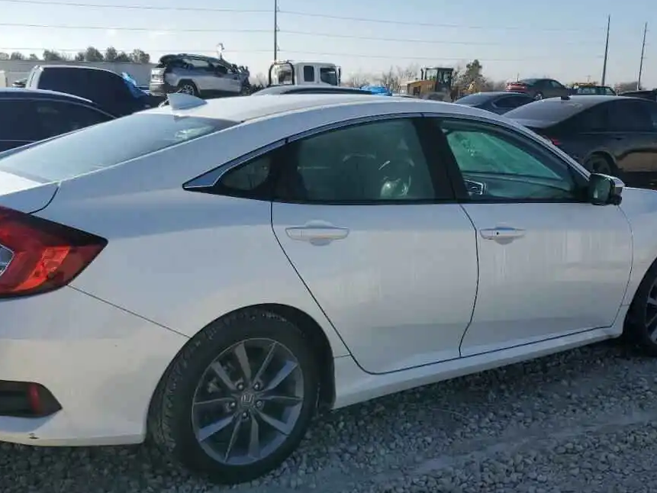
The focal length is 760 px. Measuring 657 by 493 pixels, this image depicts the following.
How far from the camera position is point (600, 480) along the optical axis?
128 inches

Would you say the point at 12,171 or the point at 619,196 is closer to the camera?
the point at 12,171

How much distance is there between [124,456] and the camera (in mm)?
3269

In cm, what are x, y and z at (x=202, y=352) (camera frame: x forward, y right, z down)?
(282, -47, 40)

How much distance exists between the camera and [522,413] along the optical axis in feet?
12.8

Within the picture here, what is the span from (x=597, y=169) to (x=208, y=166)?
8742 millimetres

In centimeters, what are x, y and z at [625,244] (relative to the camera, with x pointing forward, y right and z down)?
(431, 164, -1)

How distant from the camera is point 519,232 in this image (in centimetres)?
377

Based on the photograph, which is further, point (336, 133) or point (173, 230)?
point (336, 133)

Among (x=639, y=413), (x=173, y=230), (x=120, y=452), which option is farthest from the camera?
(x=639, y=413)

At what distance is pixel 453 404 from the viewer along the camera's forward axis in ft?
13.1

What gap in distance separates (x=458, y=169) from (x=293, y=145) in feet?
3.00

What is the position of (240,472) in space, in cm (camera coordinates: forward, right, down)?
(306, -36, 93)

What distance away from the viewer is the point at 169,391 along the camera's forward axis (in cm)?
280

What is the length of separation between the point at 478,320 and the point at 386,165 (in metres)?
0.87

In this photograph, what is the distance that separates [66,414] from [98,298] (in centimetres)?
44

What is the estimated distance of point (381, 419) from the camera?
3781 mm

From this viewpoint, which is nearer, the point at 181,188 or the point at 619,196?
the point at 181,188

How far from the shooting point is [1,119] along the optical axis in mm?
6942

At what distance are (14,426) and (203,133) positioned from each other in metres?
1.38

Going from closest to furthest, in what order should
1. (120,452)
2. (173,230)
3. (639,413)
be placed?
(173,230)
(120,452)
(639,413)

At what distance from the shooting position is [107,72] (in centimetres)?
1412

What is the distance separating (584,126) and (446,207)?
7.71 meters
